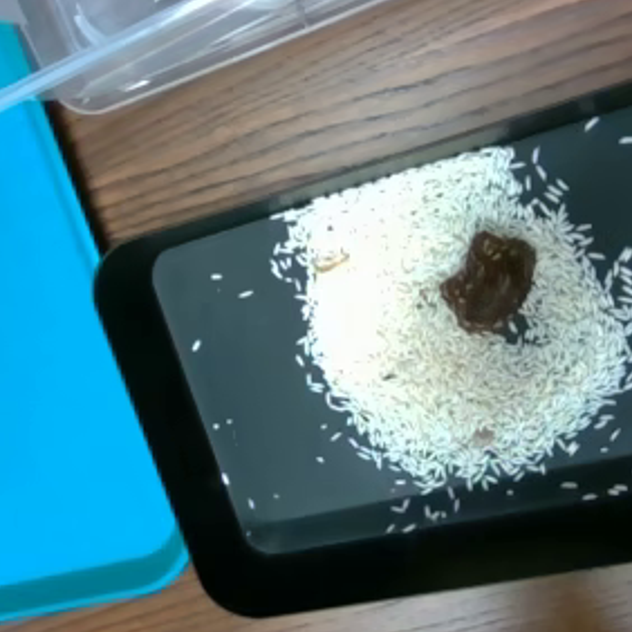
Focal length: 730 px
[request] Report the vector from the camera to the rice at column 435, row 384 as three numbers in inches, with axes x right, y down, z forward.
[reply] (2.4, 0.7, 13.0)
